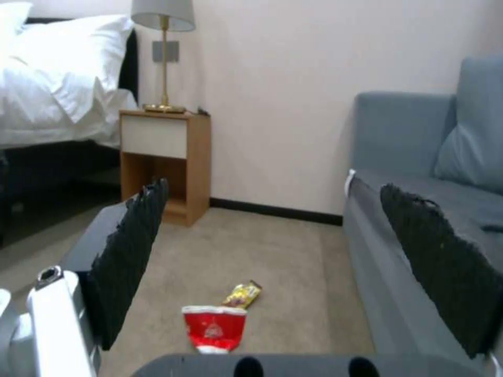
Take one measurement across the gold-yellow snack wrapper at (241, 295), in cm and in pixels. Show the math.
Physical span ≈ 7.4 cm
Opposite edges: (233, 288), (251, 303)
Span in pixels = √((251 − 233)² + (303 − 288)²) = 23 px
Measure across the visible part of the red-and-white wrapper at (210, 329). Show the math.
Physical span ≈ 15.0 cm
Opposite edges: (186, 329), (243, 329)
Span in pixels = 243 − 186 = 57 px
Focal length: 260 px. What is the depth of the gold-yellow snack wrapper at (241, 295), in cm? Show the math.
Distance = focal length × physical span / span in pixels = 260 × 7.4 / 23 = 83.7 cm
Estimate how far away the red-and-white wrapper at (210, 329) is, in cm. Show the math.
Distance = focal length × physical span / span in pixels = 260 × 15.0 / 57 = 68.4 cm
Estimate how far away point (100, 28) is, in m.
1.460
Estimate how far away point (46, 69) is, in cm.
101.7
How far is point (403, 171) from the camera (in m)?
1.235
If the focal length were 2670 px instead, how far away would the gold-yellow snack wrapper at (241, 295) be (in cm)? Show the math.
Distance = focal length × physical span / span in pixels = 2670 × 7.4 / 23 = 859.0 cm
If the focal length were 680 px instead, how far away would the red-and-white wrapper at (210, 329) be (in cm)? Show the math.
Distance = focal length × physical span / span in pixels = 680 × 15.0 / 57 = 178.9 cm
